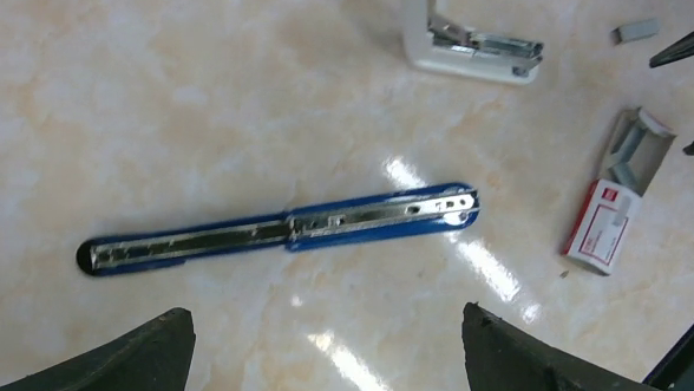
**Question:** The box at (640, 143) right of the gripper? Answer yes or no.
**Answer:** yes

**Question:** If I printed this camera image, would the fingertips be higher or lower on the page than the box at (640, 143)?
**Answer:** lower

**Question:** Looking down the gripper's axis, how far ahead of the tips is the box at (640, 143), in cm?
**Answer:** 23.8 cm

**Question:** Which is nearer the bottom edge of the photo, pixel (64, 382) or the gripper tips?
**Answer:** pixel (64, 382)

